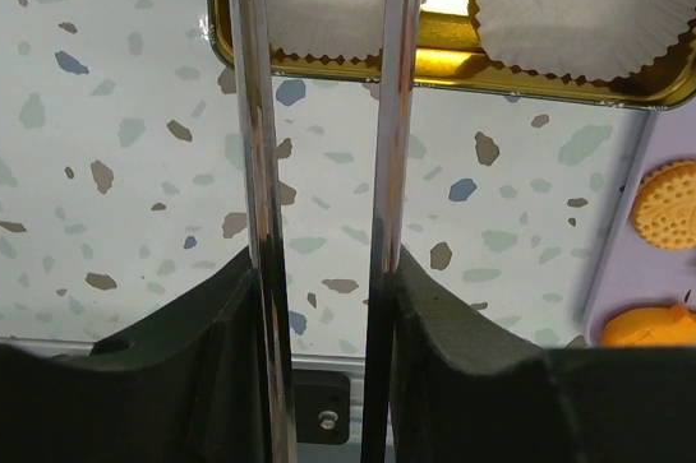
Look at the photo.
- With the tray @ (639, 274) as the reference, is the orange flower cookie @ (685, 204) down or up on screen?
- up
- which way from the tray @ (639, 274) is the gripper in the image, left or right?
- left
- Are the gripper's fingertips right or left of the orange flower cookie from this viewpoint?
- left
